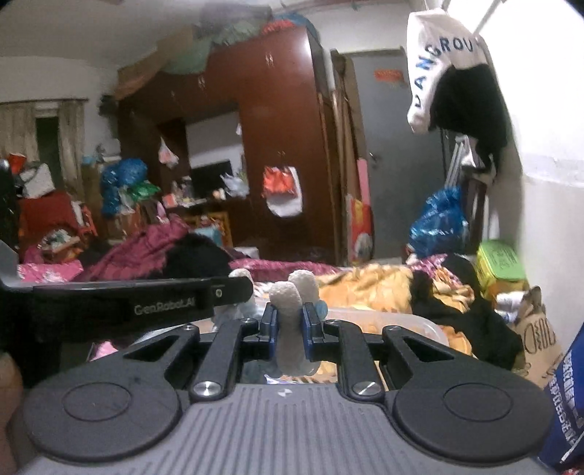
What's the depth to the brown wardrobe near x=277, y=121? 2.29 metres
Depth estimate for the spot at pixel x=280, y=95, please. 2.20 metres
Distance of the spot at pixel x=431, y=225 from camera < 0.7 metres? no
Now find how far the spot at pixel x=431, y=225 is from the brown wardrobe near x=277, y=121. 1.64 metres
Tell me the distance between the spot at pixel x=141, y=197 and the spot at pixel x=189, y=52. 1.72 metres
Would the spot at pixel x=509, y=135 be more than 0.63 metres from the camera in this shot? yes
